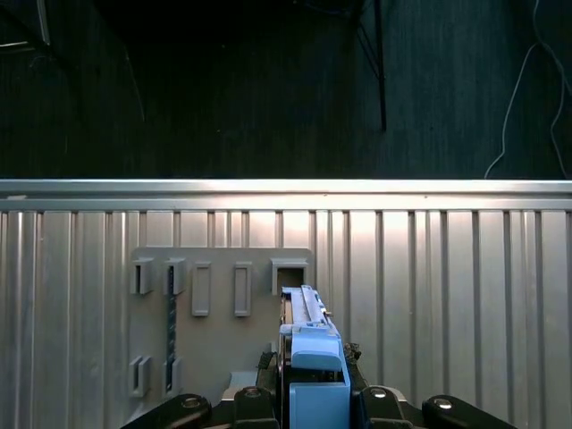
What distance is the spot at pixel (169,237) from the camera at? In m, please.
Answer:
0.409 meters.
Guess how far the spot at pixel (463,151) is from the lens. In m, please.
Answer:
1.246 meters.
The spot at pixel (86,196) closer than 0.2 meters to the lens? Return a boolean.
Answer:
False
